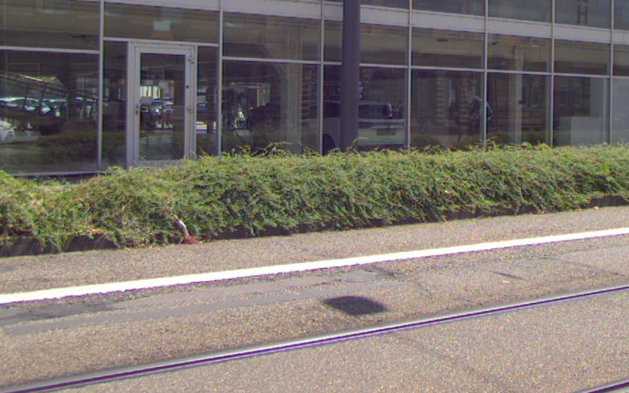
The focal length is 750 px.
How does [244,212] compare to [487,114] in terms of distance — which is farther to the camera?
[487,114]

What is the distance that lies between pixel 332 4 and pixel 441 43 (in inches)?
158

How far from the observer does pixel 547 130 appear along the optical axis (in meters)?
22.4

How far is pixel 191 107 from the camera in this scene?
1339 centimetres

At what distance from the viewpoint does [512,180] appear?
10.8 meters

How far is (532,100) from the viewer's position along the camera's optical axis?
62.6ft

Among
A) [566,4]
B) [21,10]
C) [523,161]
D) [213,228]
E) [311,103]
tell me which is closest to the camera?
[213,228]

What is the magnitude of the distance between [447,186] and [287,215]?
2.57m

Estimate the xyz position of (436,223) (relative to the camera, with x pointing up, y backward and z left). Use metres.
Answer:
(-0.31, -9.32, -1.50)

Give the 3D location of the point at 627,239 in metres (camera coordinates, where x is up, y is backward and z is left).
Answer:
(-0.44, -8.32, -3.42)

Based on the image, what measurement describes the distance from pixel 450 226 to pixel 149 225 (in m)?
3.53

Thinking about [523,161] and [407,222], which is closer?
[407,222]

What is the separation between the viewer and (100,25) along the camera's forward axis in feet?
44.0

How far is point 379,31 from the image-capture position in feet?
54.6

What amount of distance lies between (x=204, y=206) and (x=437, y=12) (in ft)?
30.6

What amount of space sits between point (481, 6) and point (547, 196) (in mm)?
7028

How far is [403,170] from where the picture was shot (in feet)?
32.6

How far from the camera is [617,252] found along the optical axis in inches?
298

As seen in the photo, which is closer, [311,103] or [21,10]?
[21,10]

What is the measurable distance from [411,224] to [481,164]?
2.14 metres

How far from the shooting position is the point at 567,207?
1080cm

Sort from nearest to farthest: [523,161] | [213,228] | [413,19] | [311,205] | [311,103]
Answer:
[213,228], [311,205], [523,161], [311,103], [413,19]

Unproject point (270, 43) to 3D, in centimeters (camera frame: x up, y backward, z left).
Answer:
(302, -1527, 91)
